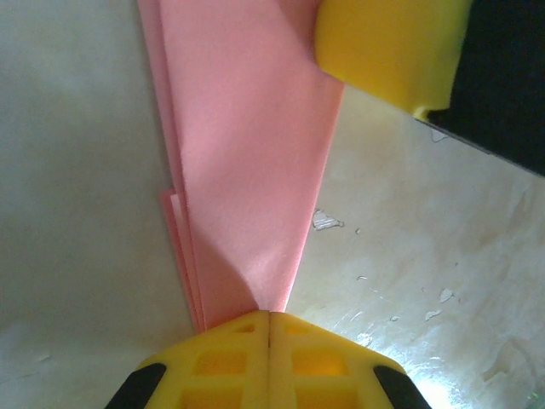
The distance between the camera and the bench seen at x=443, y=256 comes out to 5.2 inches.
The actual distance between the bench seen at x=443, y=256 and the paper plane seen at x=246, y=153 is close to 3.9 inches.
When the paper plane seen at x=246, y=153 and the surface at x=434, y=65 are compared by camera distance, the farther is the paper plane seen at x=246, y=153.
